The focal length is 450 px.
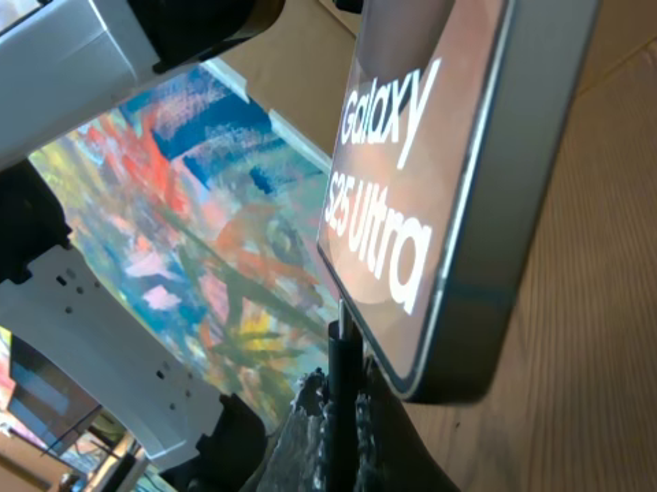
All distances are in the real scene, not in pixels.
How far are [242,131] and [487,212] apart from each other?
2.964 feet

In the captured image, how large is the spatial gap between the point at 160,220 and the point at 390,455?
1.18m

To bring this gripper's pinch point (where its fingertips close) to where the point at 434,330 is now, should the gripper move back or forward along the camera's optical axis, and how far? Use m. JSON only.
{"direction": "back", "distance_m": 0.053}

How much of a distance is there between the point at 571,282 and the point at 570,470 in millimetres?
169

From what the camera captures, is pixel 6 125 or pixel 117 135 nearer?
pixel 6 125

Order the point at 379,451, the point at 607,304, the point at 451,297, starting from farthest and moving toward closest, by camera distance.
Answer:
1. the point at 607,304
2. the point at 379,451
3. the point at 451,297

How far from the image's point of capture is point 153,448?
0.36 metres

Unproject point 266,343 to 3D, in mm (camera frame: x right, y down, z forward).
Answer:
(-185, 292, 1333)

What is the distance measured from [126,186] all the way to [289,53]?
0.59m

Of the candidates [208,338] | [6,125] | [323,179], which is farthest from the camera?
[208,338]

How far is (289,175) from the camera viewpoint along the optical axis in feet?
3.02

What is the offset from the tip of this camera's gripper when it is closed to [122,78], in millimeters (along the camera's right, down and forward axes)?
(-105, -119, 129)

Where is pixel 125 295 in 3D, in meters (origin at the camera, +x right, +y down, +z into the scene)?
(-0.647, 0.159, 1.426)

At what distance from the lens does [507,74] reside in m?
0.04

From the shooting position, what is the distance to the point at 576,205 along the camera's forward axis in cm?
45.9

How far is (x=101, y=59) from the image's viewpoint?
8.58 inches

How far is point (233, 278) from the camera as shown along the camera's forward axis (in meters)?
1.20

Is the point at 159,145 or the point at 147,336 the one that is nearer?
the point at 147,336

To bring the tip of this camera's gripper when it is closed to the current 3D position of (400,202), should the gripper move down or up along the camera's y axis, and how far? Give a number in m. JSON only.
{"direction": "up", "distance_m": 0.040}

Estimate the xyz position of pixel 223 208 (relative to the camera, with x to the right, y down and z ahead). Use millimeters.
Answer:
(-244, -88, 1045)

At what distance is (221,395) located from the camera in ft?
1.31

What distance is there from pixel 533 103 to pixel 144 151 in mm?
1093

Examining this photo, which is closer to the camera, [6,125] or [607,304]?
[6,125]

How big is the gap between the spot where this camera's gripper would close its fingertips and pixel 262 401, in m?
1.57

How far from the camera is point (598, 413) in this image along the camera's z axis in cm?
28.5

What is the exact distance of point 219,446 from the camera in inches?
14.93

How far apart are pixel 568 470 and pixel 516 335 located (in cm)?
14.1
